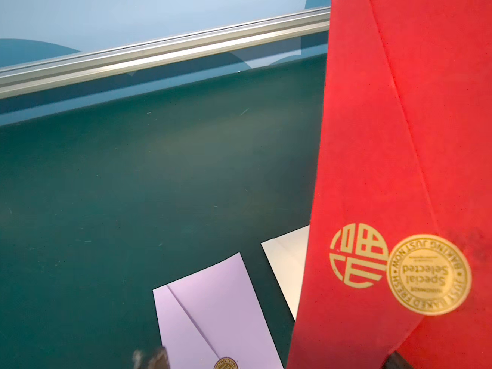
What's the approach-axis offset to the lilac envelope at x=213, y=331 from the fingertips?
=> The lilac envelope at x=213, y=331 is 12.1 cm ahead.
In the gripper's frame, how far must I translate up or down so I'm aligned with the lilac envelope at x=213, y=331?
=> The gripper should go 14.3 cm down.
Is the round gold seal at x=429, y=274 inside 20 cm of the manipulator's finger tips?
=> Yes
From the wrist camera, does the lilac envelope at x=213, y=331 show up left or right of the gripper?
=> Hmm, left.
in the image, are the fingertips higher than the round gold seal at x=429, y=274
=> No.
